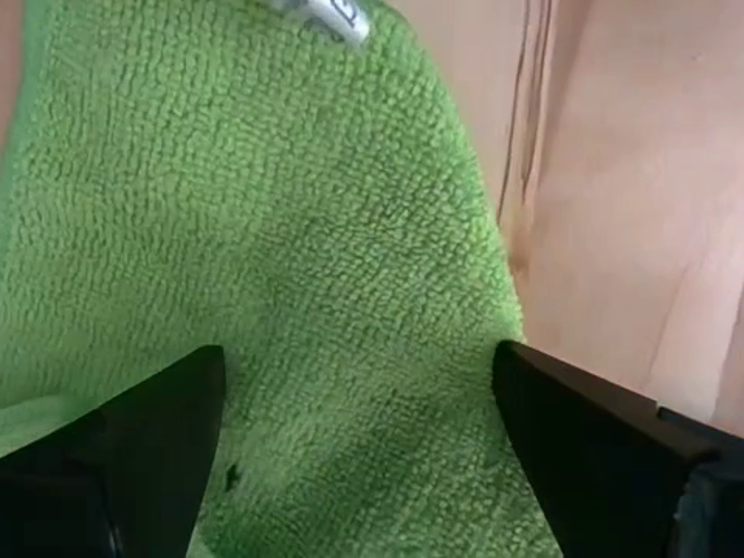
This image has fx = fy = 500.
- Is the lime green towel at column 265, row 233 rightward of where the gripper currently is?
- no
